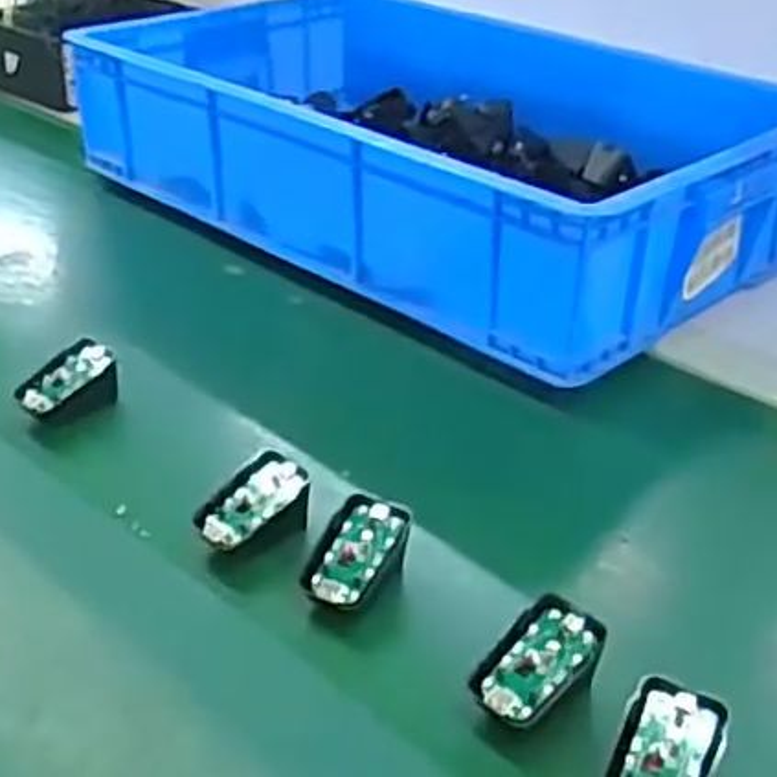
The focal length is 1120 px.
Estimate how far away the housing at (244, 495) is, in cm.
66.8
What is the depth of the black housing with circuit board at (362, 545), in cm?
63.2
